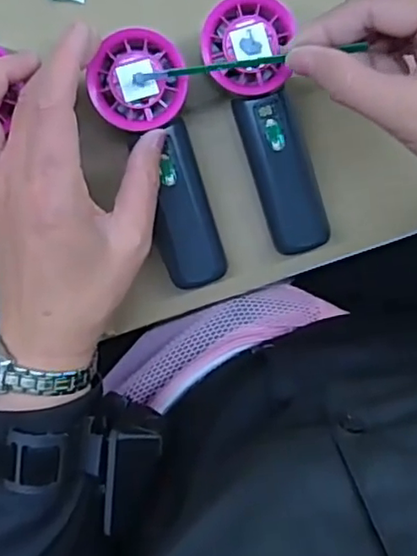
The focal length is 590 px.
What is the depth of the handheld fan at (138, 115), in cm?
35.5
